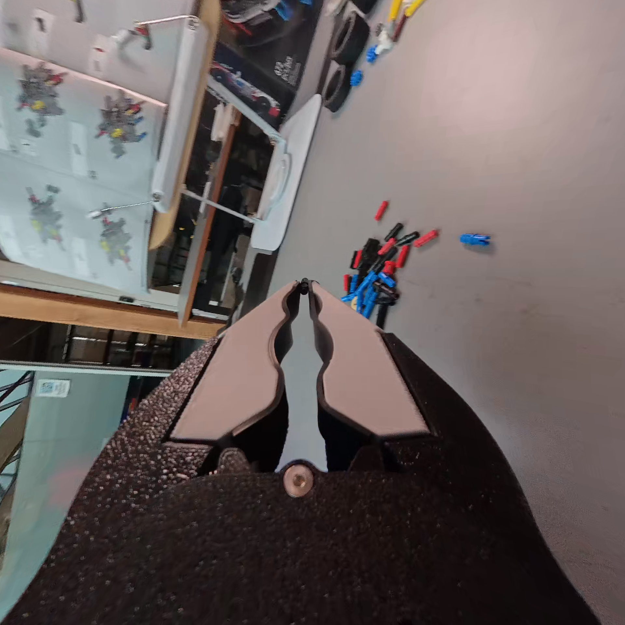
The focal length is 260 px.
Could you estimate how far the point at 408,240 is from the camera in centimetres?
18.0

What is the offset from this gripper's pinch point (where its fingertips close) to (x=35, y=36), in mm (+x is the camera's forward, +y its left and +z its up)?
(135, 304, 288)

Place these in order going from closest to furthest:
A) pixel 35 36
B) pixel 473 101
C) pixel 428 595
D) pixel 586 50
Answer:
pixel 428 595 → pixel 586 50 → pixel 473 101 → pixel 35 36

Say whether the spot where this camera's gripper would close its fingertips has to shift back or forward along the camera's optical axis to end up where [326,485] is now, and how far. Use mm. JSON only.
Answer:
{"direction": "back", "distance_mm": 101}

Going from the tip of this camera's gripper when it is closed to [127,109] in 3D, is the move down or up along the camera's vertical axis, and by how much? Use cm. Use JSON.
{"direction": "up", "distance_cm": 21.6}

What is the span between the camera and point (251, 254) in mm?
516

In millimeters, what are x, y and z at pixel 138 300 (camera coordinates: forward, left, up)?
(3360, 2234, 148)

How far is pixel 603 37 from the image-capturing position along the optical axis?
11.4 centimetres

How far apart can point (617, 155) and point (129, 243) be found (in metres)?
0.439

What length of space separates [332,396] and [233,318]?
1.575ft

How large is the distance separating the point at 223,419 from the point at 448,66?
261mm

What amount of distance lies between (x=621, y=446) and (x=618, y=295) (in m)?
0.053

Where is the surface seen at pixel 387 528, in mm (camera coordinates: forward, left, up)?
(45, -13, -38)

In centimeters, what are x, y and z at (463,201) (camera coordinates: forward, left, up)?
(15.5, -8.9, 6.6)

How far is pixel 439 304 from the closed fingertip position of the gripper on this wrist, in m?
0.076

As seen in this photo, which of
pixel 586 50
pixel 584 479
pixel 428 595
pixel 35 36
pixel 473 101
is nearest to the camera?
pixel 428 595

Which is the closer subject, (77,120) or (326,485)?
(326,485)

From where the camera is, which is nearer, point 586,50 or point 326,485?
point 326,485

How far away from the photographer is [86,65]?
0.294m

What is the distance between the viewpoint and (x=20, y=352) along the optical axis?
317.8 centimetres

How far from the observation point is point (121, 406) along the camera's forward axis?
3.608 m

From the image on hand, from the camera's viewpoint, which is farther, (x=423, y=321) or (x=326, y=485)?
(x=423, y=321)

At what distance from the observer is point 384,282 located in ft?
0.634

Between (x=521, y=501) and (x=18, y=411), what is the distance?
4.808 metres

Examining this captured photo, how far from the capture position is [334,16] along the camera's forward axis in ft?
1.243

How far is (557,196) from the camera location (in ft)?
0.385

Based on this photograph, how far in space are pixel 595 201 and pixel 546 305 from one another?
1.75 inches
